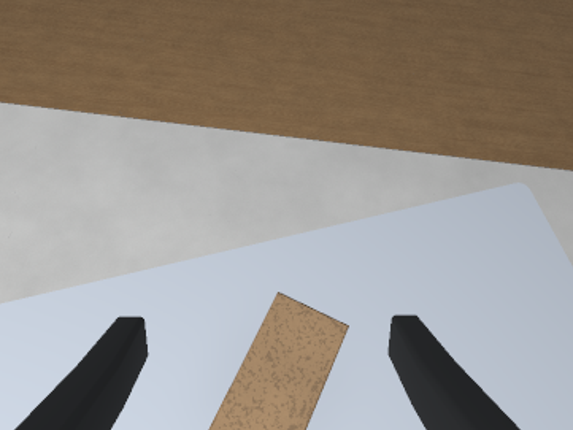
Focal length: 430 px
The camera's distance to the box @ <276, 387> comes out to 175 millimeters.
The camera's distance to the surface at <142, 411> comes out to 251 millimeters.
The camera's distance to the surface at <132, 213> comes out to 308 millimeters.
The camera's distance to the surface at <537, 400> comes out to 269 millimeters.
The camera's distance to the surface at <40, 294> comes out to 278 millimeters.
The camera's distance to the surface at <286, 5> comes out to 1632 millimeters.
